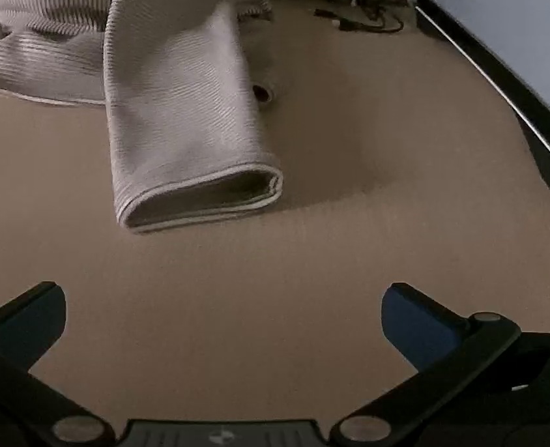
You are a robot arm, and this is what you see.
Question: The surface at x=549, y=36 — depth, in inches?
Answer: The surface at x=549, y=36 sits about 11.6 inches away.

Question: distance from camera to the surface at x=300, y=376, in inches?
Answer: About 7.4 inches.

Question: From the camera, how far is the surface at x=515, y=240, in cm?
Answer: Depth: 25.7 centimetres.

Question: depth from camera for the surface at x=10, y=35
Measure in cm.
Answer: The surface at x=10, y=35 sits about 34.9 centimetres away.

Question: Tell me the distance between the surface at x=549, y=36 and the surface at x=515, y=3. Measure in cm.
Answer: About 5.9 centimetres apart.

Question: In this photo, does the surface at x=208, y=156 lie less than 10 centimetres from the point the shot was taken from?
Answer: no

